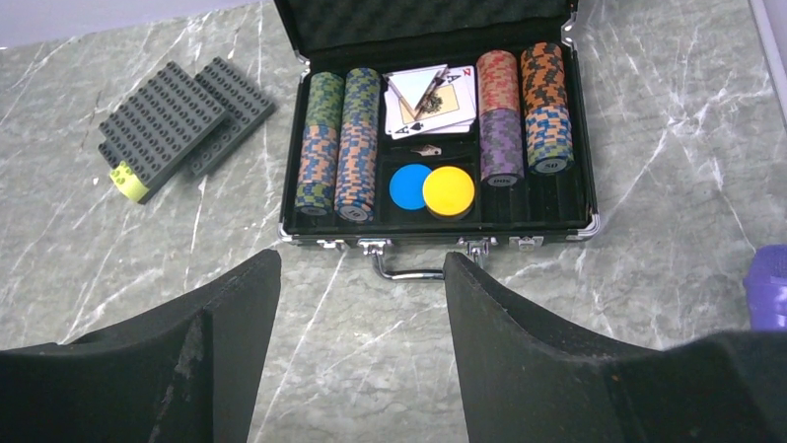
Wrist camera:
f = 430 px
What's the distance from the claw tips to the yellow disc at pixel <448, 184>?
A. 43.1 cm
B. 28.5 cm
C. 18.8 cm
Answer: B. 28.5 cm
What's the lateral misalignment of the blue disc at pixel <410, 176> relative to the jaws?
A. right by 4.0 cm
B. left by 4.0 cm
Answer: A. right by 4.0 cm
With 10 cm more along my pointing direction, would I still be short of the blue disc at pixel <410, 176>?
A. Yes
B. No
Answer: A. Yes
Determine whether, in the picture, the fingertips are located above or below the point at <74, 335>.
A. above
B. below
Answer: A. above
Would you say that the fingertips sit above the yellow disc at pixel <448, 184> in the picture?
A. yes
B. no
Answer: B. no
